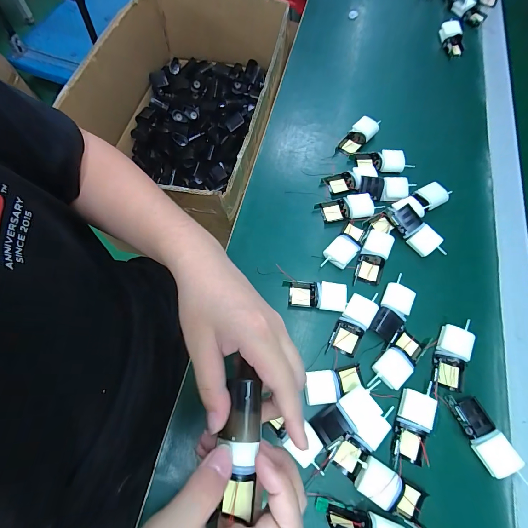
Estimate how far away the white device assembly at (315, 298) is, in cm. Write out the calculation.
Opposite edges: (283, 285), (347, 293)
Actual span ~ 8.9 cm
Apparent span = sqrt((347 - 283)**2 + (293 - 285)**2) = 64 px
Focal length ~ 290 px
Distance = focal length * actual span / apparent span = 290 * 8.9 / 64 = 40.3 cm
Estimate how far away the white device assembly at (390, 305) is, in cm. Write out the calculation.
Opposite edges: (401, 274), (377, 335)
Actual span ~ 8.8 cm
Apparent span = sqrt((401 - 377)**2 + (335 - 274)**2) = 66 px
Distance = focal length * actual span / apparent span = 290 * 8.8 / 66 = 38.7 cm
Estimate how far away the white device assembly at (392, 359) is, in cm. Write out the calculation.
Opposite edges: (413, 338), (370, 389)
Actual span ~ 8.4 cm
Apparent span = sqrt((413 - 370)**2 + (389 - 338)**2) = 67 px
Distance = focal length * actual span / apparent span = 290 * 8.4 / 67 = 36.4 cm
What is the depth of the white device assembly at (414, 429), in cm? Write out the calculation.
Opposite edges: (430, 381), (417, 465)
Actual span ~ 10.0 cm
Apparent span = sqrt((430 - 417)**2 + (465 - 381)**2) = 85 px
Distance = focal length * actual span / apparent span = 290 * 10.0 / 85 = 34.1 cm
